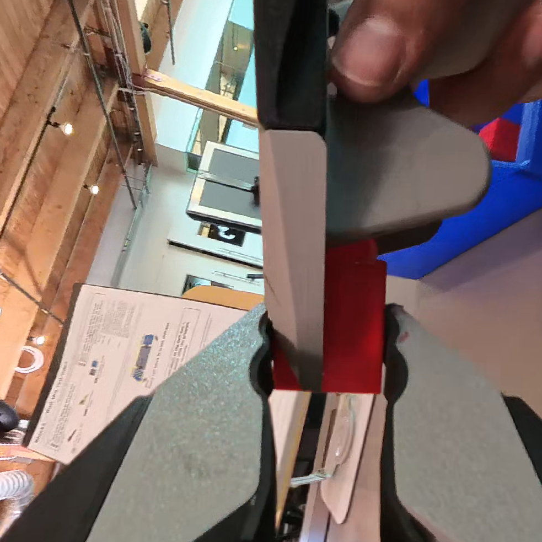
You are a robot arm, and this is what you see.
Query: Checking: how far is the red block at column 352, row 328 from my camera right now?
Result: 12.0 centimeters.
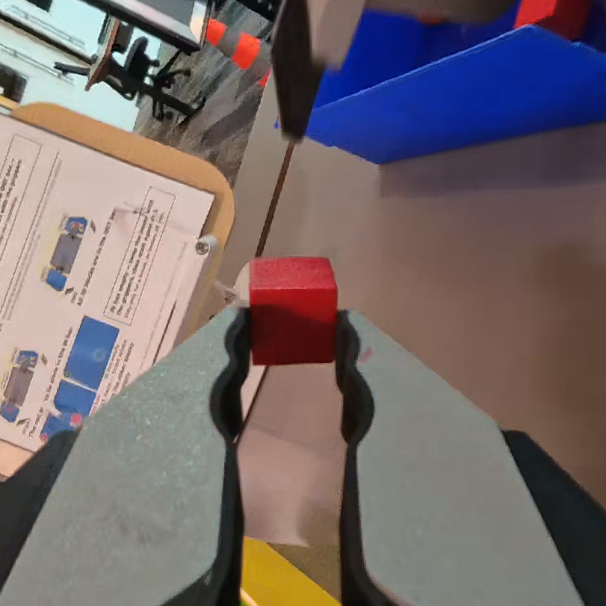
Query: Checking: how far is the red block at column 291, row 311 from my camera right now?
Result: 14.0 centimeters.
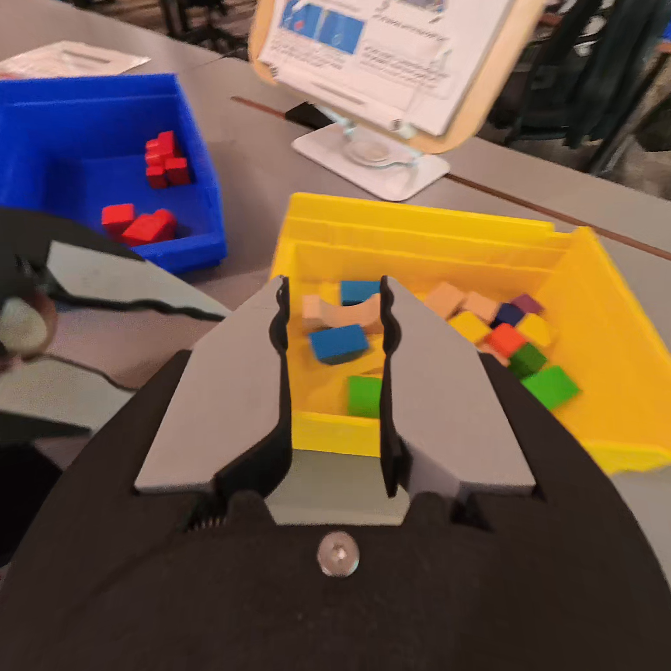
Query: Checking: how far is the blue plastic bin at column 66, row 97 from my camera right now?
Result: 42.4 centimeters.
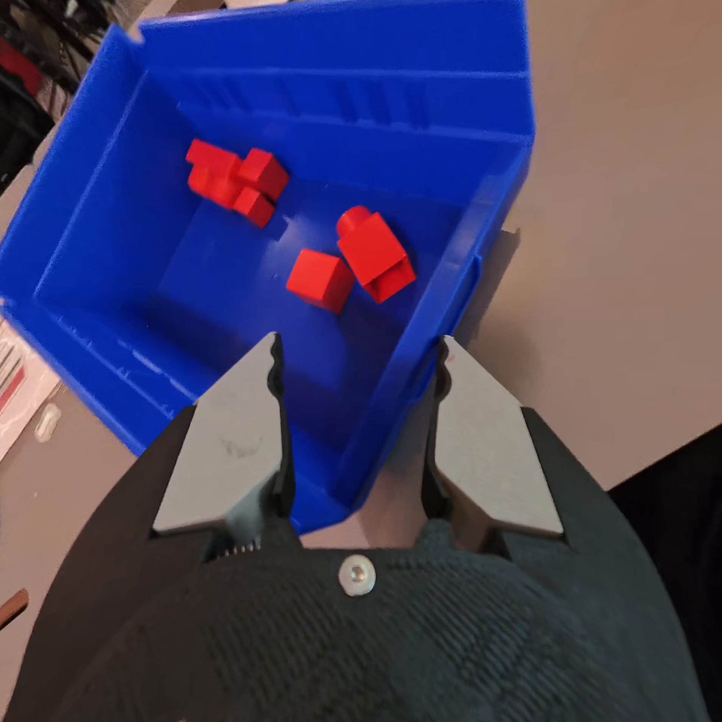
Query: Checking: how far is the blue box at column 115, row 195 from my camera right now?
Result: 24.7 centimeters.
